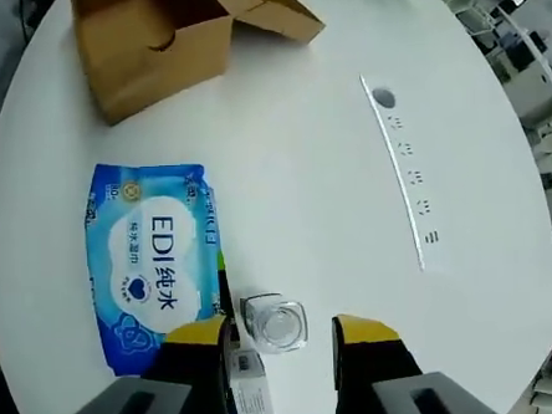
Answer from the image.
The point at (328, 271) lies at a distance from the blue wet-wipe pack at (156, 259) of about 16.8 centimeters.
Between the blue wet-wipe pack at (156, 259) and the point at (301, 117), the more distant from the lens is the point at (301, 117).
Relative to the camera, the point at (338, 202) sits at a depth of 28.3 centimeters.
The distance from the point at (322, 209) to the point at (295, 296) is 9.6 centimeters.
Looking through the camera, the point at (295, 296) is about 24.9 centimeters away.
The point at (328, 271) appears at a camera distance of 26.2 centimeters.
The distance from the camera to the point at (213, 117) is 27.6 centimeters.
